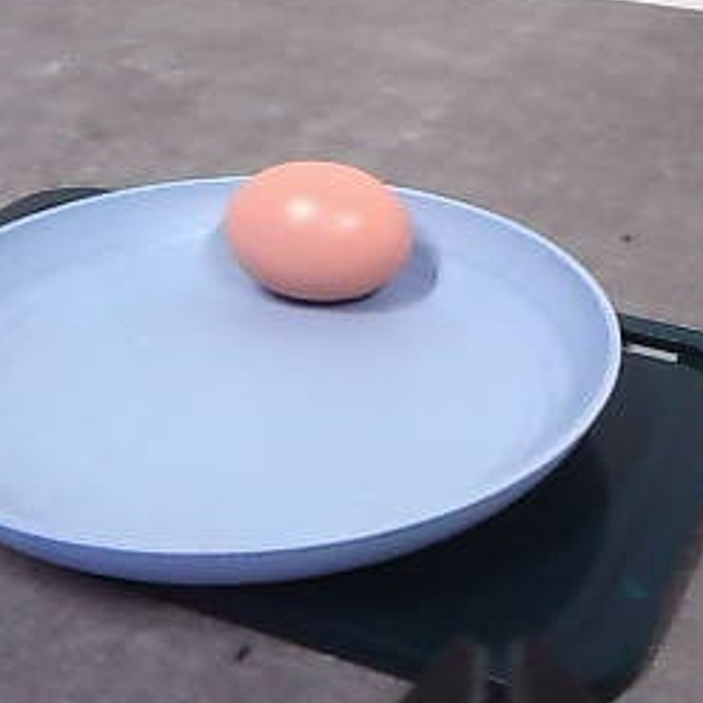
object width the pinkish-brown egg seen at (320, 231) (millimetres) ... 58
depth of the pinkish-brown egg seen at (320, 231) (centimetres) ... 38.4
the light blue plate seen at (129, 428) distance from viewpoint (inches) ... 13.7
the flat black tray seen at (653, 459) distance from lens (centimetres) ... 35.2
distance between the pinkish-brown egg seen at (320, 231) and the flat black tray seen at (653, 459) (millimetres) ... 120
